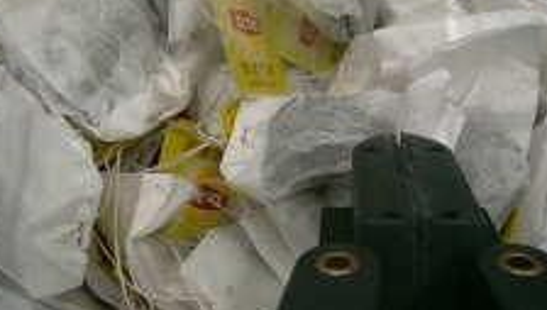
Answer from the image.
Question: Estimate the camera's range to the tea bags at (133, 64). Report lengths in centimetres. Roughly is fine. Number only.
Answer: 13

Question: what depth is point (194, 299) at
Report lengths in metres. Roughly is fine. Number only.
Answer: 0.12

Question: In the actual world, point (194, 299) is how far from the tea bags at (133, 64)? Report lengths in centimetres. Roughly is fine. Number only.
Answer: 6

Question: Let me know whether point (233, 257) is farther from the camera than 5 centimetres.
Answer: yes

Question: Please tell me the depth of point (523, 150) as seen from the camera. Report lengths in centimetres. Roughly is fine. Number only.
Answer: 13

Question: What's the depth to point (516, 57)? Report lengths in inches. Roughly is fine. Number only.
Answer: 5

